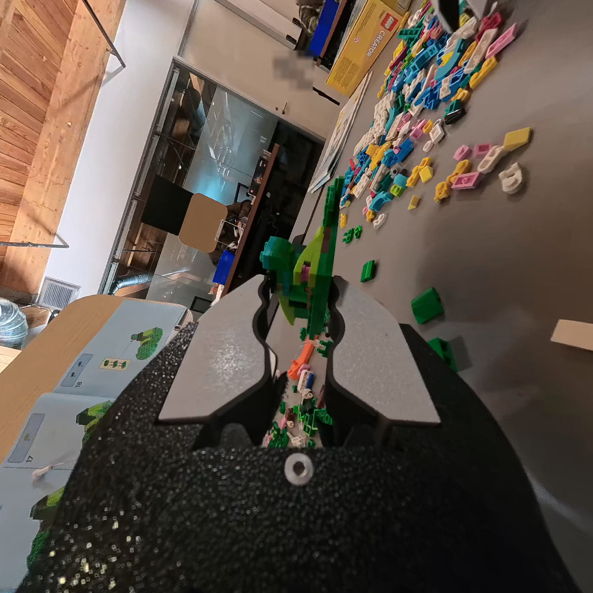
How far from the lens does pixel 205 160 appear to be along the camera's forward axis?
3590mm

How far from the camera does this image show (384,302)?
0.186 meters

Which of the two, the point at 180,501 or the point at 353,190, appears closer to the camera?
the point at 180,501

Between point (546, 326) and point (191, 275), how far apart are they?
159.48 inches

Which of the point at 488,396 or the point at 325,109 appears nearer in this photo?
the point at 488,396

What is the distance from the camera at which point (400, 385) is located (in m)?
0.071

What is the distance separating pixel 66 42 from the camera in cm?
290.8

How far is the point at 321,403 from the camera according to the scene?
0.212m

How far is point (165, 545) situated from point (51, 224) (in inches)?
176.84

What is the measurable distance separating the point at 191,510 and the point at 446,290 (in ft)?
0.474

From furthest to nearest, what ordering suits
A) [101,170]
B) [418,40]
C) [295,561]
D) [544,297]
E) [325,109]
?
[325,109]
[101,170]
[418,40]
[544,297]
[295,561]

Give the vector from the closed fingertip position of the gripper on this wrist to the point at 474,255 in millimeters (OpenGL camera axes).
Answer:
(92, 12, 15)

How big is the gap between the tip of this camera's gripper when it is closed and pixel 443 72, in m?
0.217

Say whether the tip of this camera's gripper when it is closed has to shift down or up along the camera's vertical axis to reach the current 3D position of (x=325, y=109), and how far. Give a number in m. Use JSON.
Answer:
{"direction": "up", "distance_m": 2.864}

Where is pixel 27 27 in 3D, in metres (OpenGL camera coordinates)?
(-2.661, 2.654, -2.459)

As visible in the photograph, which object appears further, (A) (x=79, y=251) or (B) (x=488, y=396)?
(A) (x=79, y=251)

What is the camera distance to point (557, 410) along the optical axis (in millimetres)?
81

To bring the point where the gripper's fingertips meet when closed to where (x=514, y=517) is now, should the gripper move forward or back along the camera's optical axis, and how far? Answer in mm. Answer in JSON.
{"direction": "back", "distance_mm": 97}

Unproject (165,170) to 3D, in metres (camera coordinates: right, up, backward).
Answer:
(-1.846, 1.773, -3.496)

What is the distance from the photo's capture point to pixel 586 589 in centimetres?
6.5

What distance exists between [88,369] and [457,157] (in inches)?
20.74

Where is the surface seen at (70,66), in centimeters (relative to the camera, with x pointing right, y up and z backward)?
(-267.8, 272.9, -294.9)

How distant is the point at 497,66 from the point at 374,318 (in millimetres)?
195

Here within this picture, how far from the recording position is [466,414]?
64 millimetres

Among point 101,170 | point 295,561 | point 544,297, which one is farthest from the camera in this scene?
point 101,170

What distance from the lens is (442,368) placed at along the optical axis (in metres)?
0.076
